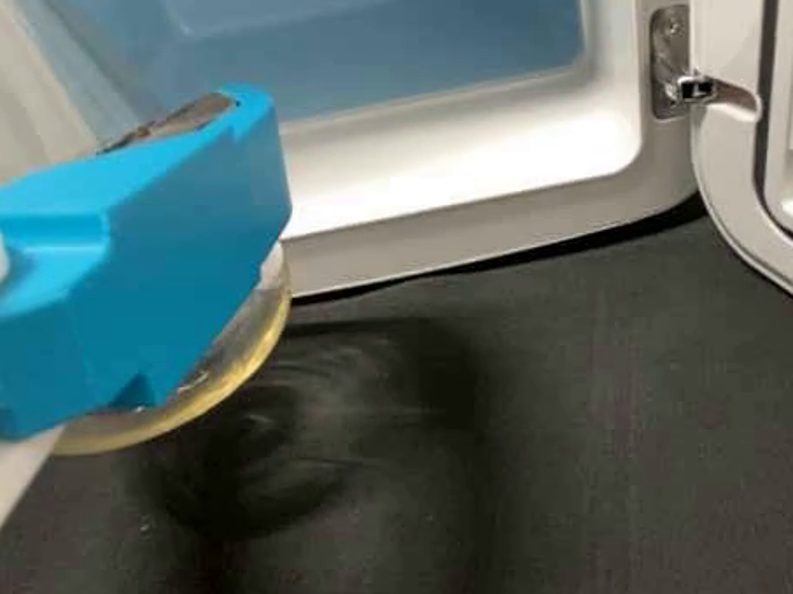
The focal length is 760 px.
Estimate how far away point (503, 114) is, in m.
0.29
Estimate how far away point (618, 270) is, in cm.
25.6
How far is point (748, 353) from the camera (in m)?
0.22
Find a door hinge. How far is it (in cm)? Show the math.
Pixel: (681, 86)
Opposite edges: (654, 15), (689, 108)
Apparent size = sqrt((689 - 654)^2 + (108 - 15)^2) = 99 px
True size ≈ 2.9 cm
Depth = focal length * true size / apparent size = 760 * 2.9 / 99 = 22.3 cm
